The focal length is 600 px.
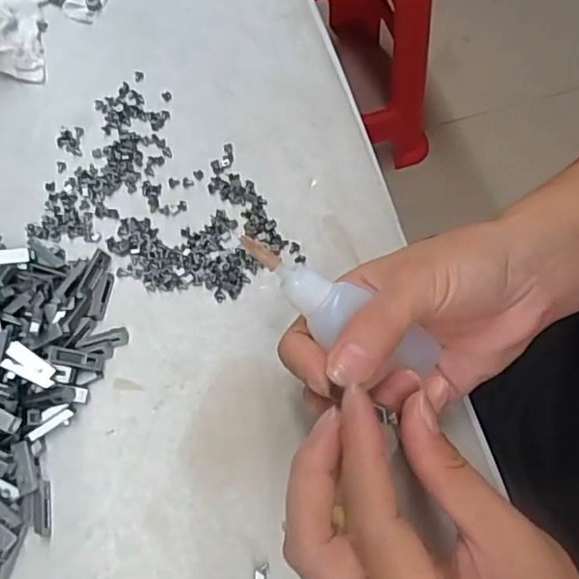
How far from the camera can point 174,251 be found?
12.19 inches

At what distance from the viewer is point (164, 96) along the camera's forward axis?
35.2 centimetres

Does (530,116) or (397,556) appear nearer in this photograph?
(397,556)

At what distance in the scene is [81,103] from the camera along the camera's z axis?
1.159 feet

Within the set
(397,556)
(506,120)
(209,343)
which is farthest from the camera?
(506,120)

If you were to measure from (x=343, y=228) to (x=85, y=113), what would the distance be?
169 millimetres

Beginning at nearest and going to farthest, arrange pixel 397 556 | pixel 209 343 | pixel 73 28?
pixel 397 556, pixel 209 343, pixel 73 28

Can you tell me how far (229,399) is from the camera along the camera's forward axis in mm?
279

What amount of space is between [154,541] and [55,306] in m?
0.123

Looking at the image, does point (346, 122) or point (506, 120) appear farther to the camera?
point (506, 120)

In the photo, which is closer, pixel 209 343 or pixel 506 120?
pixel 209 343

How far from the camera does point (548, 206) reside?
0.257 m

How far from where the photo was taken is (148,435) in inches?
10.75

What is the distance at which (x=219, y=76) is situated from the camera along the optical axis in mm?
356

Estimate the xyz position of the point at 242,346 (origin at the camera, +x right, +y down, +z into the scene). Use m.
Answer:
(-0.023, 0.028, 0.289)

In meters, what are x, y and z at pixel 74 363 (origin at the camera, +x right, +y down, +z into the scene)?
(-0.101, 0.035, 0.277)

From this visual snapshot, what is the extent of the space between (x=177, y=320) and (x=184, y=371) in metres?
0.027

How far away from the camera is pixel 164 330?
0.294 meters

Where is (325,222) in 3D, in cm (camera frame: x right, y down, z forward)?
(1.9, -3.5, 31.6)

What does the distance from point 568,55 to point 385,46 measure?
17.19 inches

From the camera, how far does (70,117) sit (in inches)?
13.72

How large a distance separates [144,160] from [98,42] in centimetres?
9.6

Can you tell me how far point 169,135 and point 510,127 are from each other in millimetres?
1054
